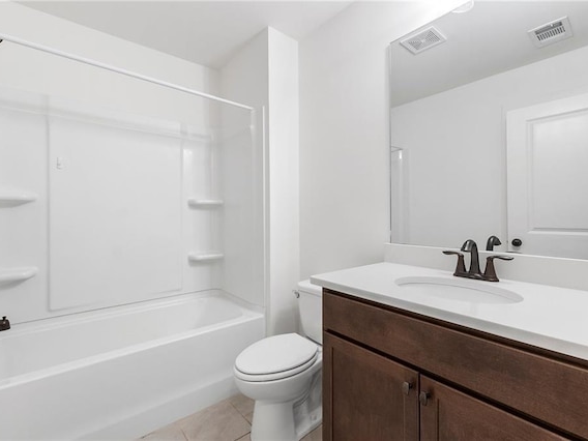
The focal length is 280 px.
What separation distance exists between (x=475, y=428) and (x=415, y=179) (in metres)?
1.08

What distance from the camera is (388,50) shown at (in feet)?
5.08

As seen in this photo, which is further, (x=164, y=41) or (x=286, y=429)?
(x=164, y=41)

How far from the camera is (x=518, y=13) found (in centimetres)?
116

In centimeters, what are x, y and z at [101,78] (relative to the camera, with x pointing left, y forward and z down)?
(138, 204, -103)

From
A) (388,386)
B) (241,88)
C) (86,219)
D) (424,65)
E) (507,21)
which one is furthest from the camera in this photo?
(241,88)

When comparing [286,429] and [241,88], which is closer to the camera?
[286,429]

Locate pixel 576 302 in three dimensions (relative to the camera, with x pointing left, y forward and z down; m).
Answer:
(-0.80, 0.82, 0.23)

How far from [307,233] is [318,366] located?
90 centimetres

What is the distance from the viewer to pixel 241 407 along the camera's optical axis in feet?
5.53

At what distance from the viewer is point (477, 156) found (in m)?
1.25

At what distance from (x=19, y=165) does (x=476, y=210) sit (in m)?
2.52

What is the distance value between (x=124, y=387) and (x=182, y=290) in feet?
3.19

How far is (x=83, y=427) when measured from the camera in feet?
4.27

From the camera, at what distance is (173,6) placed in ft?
5.82

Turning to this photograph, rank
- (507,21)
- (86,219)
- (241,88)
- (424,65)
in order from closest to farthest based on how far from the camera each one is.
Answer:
(507,21) → (424,65) → (86,219) → (241,88)

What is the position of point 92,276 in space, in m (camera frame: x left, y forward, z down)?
(1.38, 1.94, 0.39)

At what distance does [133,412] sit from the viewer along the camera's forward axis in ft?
4.70

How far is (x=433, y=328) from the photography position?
77cm

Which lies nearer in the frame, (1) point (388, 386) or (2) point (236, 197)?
(1) point (388, 386)

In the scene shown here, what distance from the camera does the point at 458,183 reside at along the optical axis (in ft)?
4.33

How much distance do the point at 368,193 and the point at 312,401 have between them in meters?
1.22

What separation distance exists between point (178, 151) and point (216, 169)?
1.13 ft
